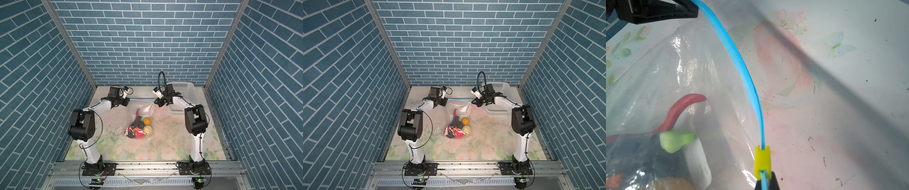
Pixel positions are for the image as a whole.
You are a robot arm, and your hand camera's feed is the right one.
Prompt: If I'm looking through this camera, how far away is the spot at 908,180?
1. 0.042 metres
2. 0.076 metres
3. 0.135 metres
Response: 3

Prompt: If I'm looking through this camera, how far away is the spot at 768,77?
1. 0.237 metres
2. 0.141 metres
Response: 1

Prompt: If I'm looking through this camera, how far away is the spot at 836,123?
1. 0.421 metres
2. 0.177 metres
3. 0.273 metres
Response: 2

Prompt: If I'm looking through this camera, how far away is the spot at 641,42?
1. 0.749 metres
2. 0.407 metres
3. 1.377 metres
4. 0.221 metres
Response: 2

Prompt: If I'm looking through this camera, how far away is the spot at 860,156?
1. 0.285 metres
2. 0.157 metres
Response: 2

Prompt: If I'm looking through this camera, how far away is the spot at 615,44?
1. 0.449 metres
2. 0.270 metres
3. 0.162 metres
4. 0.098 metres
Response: 1

